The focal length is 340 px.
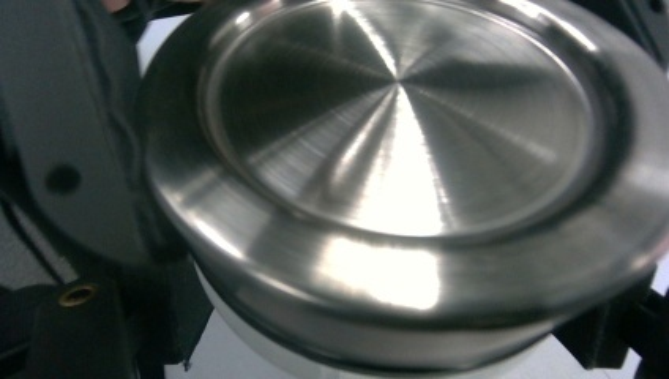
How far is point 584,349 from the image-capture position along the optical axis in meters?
0.078

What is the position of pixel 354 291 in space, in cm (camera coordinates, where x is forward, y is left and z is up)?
(5.6, -0.3, -1.7)

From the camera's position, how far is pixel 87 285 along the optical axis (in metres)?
0.069

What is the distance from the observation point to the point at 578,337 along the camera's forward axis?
0.079m

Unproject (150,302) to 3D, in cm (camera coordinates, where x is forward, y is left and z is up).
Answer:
(7.3, 3.9, -2.4)

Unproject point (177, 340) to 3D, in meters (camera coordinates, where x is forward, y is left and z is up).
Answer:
(0.078, 0.036, -0.035)

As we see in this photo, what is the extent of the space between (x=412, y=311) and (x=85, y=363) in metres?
0.052

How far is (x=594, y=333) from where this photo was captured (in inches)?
2.98

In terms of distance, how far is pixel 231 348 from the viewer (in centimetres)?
17.8

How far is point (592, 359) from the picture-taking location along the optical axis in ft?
0.256

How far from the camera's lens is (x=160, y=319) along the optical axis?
0.248 feet

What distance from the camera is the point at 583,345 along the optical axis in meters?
0.078

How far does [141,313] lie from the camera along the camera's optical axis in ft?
0.240
